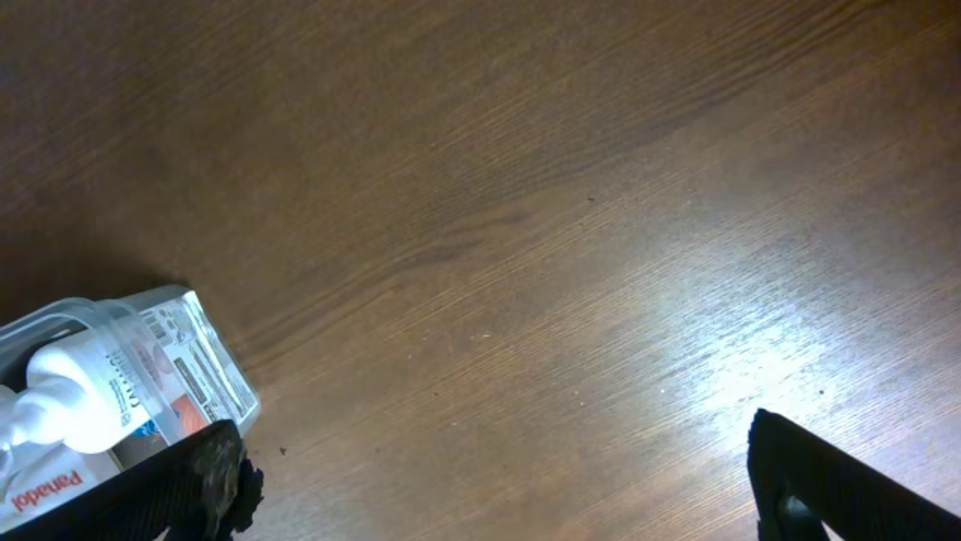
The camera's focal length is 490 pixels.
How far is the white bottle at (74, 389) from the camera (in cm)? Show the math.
Real size ≈ 6.1 cm
Endpoints: (74, 335), (74, 450)
Apparent size = 450 − 335 = 115 px
Depth = focal length × real size ÷ apparent size = 490 × 6.1 ÷ 115 = 26.0 cm
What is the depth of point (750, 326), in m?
0.344
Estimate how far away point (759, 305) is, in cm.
34.2
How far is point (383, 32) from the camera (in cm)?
30.8
